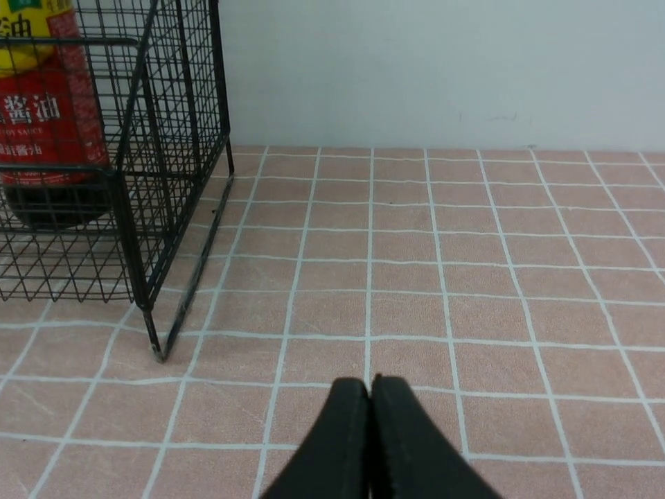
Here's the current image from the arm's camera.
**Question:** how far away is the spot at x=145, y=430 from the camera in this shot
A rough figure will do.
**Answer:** 33 cm

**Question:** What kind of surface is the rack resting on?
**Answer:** Pinkish tiles with pale grout lines

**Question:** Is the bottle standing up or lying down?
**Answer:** The bottle is standing upright.

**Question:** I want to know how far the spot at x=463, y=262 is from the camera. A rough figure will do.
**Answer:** 46 cm

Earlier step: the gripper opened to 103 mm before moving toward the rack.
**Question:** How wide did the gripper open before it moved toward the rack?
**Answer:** It opened to 103 mm.

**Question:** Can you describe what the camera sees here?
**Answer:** A black wire rack on the left holds a dark bottle with a red and yellow label. The rest of the tiled surface is empty, with a plain pale wall behind it. The dark tips of a gripper show at the bottom edge.

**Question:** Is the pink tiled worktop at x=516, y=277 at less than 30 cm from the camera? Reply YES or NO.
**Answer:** NO

